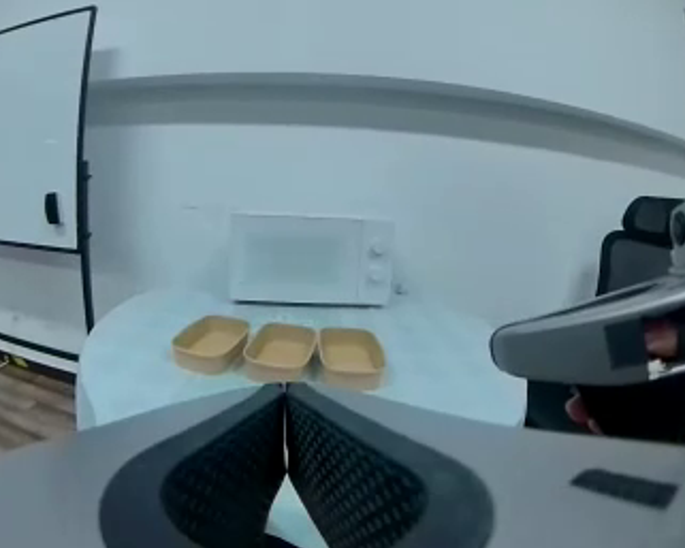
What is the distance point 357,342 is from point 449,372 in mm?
195

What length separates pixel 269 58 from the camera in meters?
0.939

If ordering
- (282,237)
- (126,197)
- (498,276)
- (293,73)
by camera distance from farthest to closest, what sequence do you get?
1. (498,276)
2. (126,197)
3. (293,73)
4. (282,237)

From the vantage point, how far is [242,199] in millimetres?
1193

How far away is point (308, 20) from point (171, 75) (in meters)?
0.541

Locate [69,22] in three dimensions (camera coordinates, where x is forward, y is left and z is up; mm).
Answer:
(675, 946, 891)

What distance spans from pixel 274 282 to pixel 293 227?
0.163 metres

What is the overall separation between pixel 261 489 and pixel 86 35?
53.58 inches

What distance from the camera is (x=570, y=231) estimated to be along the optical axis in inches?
53.00

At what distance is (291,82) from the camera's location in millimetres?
1047

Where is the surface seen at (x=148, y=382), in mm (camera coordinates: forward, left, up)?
(480, 320, -196)

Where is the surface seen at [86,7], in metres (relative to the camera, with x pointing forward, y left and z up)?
(0.670, 0.869, 0.933)

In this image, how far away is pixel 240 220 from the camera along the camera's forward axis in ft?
2.658

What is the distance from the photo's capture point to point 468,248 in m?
1.318

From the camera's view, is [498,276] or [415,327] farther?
[498,276]

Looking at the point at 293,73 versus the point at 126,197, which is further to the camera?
the point at 126,197

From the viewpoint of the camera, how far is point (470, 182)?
125.0 centimetres

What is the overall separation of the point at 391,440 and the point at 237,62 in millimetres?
1206

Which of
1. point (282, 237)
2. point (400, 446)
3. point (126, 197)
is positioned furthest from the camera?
point (126, 197)

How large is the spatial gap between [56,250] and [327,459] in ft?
4.296

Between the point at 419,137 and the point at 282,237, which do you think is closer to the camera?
the point at 282,237

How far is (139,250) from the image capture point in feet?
3.980

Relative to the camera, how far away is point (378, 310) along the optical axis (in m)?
0.948
